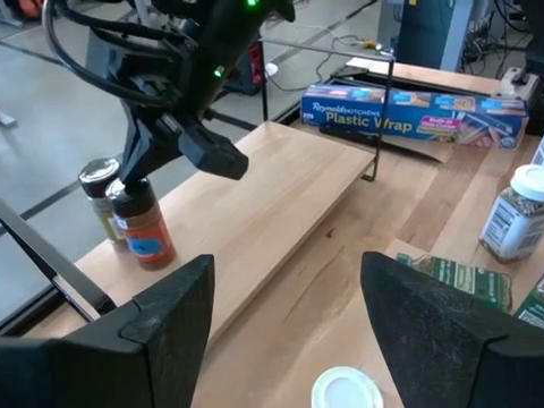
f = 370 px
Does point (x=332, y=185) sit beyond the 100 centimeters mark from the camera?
No

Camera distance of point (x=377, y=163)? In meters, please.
That's 0.543 meters.

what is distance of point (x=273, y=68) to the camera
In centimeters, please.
283.9 centimeters, roughly.

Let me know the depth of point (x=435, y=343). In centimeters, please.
The depth is 7.2 centimeters.

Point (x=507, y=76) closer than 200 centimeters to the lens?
Yes

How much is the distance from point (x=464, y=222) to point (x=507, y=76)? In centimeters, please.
Estimated: 41.0 centimeters.

